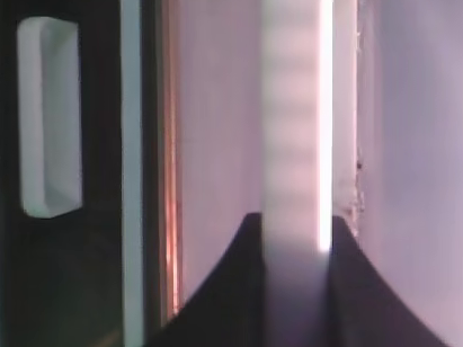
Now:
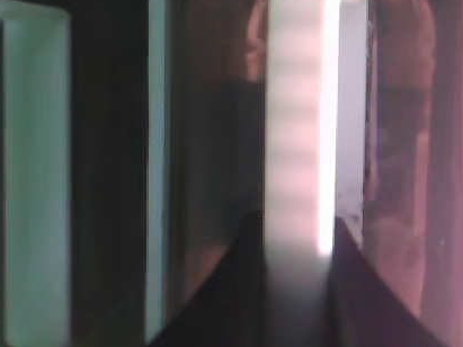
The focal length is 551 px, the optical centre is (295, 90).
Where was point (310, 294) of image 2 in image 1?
moved
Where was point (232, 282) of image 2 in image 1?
on the gripper
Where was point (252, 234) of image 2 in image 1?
on the gripper
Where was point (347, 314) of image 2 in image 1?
on the gripper
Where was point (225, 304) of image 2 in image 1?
on the gripper
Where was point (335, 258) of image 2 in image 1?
on the gripper
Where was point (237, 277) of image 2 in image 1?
on the gripper
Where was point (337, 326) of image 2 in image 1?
on the gripper
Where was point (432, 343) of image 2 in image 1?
on the gripper
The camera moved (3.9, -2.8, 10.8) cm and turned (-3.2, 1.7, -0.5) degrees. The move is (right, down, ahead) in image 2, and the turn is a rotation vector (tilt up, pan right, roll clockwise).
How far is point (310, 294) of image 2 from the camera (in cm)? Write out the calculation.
Match in image 1: it moved, so can't triangulate
Depth ≈ 9.5 cm
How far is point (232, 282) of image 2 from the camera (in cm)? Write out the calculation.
Match in image 1: it moves with the camera, so can't triangulate
Depth ≈ 8.6 cm
